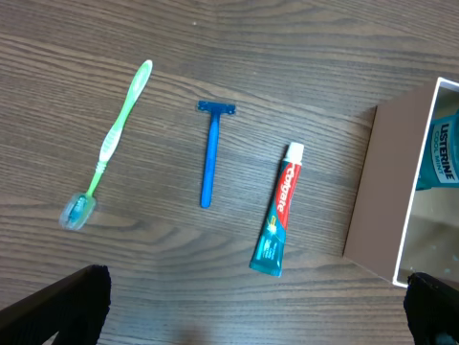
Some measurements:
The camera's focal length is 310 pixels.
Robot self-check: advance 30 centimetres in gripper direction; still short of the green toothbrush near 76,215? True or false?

false

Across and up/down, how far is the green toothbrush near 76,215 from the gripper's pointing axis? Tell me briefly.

It's 17.4 centimetres to the left and 9.5 centimetres down.

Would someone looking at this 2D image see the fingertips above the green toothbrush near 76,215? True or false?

False.

